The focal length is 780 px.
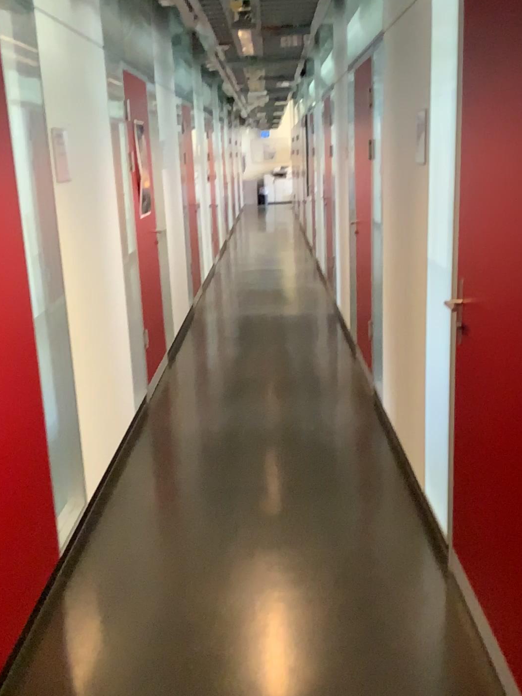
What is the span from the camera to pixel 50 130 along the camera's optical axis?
3308 millimetres

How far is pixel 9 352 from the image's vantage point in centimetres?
260

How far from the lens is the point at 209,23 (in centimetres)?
409

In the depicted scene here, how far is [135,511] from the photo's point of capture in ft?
11.7

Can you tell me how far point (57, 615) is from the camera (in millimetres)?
2782

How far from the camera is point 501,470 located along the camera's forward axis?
7.43 ft

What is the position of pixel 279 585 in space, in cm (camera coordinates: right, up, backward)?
(7, -88, -291)

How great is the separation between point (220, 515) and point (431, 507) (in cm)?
92

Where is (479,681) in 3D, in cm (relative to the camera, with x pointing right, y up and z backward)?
(65, -99, -233)

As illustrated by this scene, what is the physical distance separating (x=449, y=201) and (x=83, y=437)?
6.20 feet

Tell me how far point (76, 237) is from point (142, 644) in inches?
73.1

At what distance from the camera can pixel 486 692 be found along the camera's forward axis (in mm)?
2286

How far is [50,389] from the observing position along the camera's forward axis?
10.0 ft

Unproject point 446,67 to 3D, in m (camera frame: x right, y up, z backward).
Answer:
(0.66, 1.00, -2.81)

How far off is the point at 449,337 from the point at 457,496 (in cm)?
57

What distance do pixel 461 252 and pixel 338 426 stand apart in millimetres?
2191

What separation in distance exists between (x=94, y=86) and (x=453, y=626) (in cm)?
298

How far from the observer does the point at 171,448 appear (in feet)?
14.3
